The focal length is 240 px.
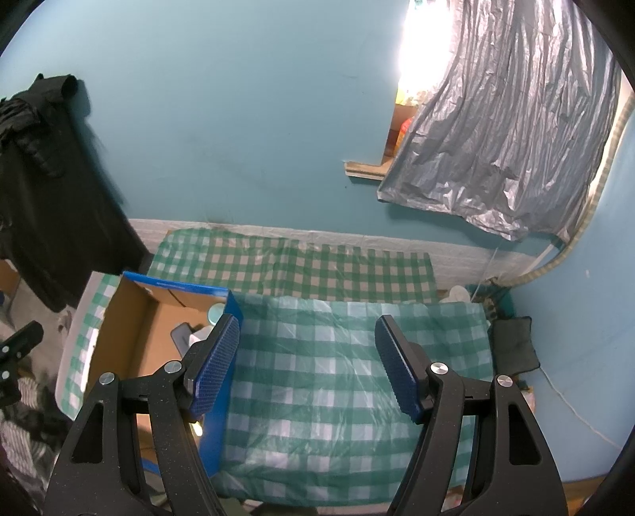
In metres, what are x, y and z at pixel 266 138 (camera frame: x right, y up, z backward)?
(-0.119, 0.342, -0.643)

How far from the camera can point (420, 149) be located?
54.9 cm

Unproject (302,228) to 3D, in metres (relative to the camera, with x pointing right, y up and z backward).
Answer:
(-0.020, 0.109, -0.946)

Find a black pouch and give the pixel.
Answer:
[514, 345]

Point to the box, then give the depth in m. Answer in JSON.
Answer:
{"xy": [119, 337], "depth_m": 0.344}

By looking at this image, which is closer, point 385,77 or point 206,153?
point 385,77

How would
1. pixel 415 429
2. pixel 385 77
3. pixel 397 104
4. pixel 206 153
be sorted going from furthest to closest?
pixel 206 153, pixel 397 104, pixel 385 77, pixel 415 429

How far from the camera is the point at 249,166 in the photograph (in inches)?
28.67

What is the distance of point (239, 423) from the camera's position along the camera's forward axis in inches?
13.04

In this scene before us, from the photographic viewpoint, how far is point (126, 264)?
1.01 meters

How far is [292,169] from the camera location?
2.380 ft

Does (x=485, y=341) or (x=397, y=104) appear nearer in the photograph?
(x=485, y=341)

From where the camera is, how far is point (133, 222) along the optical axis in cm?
100.9

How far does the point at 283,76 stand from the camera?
0.48 metres

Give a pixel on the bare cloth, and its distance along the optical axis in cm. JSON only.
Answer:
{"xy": [337, 377], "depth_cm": 38.8}

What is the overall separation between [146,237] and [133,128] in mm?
662

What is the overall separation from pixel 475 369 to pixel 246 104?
0.84 metres

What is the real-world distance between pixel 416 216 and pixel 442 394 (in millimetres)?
865

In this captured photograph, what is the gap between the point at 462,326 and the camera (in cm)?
43.2

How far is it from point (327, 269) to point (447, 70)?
767 millimetres
